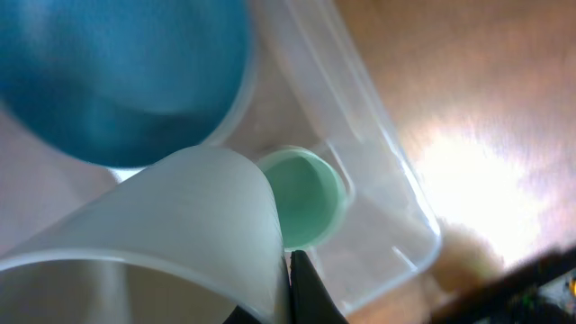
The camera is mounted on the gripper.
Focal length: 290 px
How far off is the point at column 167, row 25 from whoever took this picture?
26.5 centimeters.
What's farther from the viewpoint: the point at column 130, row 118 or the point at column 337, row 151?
The point at column 337, row 151.
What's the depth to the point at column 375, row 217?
35.2 centimeters.
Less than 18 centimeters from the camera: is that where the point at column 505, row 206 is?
No.
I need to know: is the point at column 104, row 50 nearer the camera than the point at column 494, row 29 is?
Yes.
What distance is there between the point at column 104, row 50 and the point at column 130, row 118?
6.4 centimeters.
